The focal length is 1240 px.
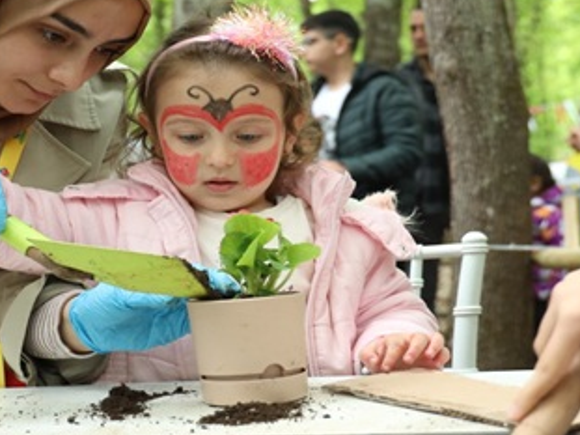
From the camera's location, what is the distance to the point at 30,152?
2272 mm

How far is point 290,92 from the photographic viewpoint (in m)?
2.34

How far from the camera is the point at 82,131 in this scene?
2352mm

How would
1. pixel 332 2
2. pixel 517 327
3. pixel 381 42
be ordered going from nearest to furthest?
pixel 517 327
pixel 381 42
pixel 332 2

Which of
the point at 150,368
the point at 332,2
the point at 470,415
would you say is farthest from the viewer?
the point at 332,2

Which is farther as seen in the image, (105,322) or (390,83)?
(390,83)

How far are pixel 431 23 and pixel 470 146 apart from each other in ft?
1.30

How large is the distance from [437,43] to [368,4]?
5.22 m

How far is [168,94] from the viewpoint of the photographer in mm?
2275

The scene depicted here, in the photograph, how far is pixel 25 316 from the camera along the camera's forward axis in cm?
201

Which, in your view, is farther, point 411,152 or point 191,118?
point 411,152

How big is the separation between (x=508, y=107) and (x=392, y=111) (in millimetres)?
1150

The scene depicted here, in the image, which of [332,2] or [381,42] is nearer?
[381,42]

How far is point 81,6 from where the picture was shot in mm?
2000

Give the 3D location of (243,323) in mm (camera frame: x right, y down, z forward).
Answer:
(-64, 144, 1685)

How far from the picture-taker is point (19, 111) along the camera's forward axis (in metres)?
2.11

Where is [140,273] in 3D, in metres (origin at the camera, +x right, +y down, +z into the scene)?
(-0.20, 0.07, 1.63)

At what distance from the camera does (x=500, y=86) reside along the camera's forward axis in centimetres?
378

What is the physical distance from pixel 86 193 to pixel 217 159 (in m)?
0.25

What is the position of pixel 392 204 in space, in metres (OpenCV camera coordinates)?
(0.20, -0.03, 2.49)

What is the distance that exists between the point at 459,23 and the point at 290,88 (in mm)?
1497

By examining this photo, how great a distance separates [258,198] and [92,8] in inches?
21.4

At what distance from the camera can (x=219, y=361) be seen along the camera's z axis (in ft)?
5.63
